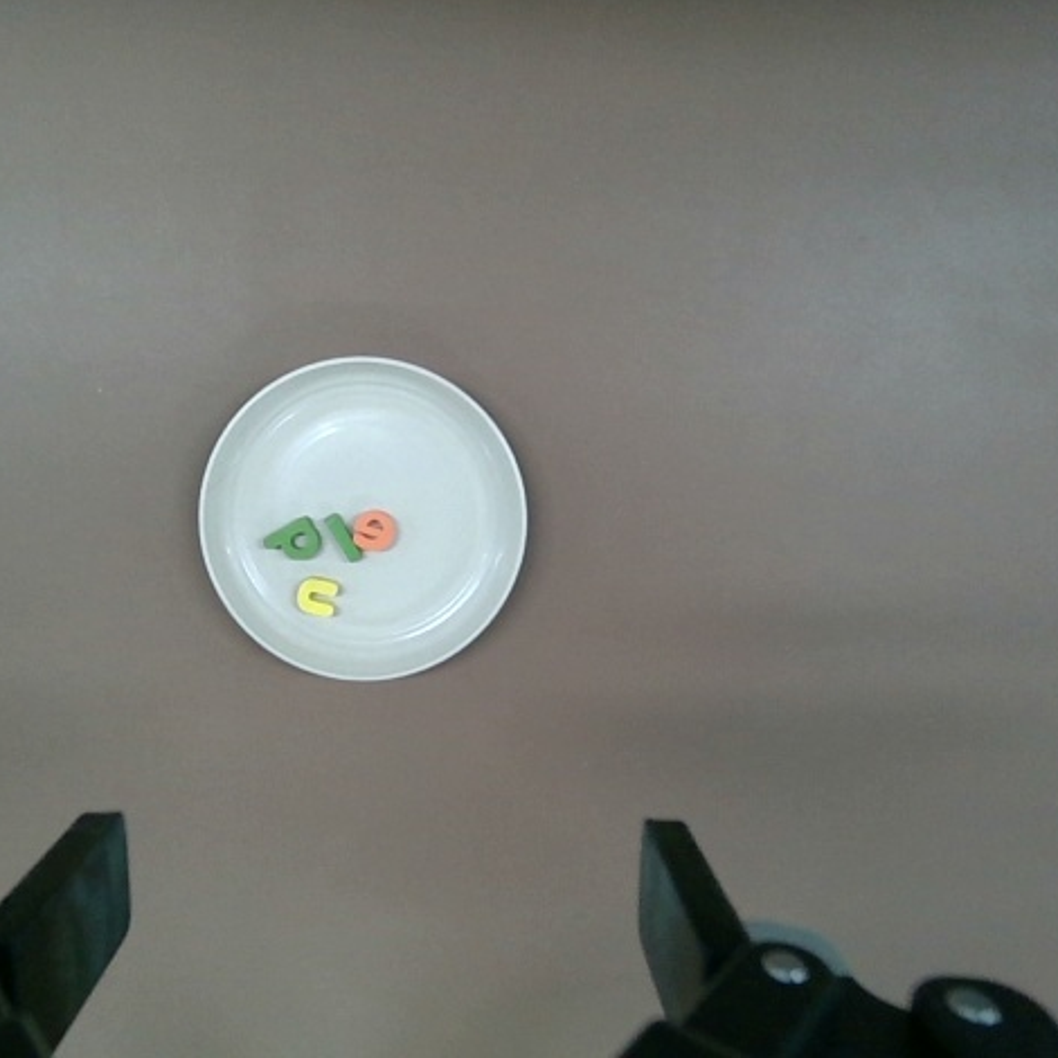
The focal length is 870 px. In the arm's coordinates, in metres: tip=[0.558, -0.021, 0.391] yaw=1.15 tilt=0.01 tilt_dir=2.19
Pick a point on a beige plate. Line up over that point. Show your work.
Beige plate: pixel (399, 442)
Spot straight below the gripper: (421, 552)
Offset right in the picture ≈ -0.013 m
Offset up in the picture ≈ 0.069 m
Picture right, in the arm's axes = (cos(yaw), sin(yaw)) = (cos(1.15), sin(1.15)) = (0.408, 0.913)
Picture up, in the arm's axes = (-sin(yaw), cos(yaw)) = (-0.913, 0.408)
Move = offset right × picture right + offset up × picture up = -0.013 × (0.408, 0.913) + 0.069 × (-0.913, 0.408) = (-0.068, 0.016) m
Goal = tip + move = (0.558, -0.021) + (-0.068, 0.016) = (0.490, -0.005) m
Distance to move = √((-0.068)² + 0.016²) = 0.070 m
Lined up already (within 0.02 m)? 0.070 ≥ 0.02, so no
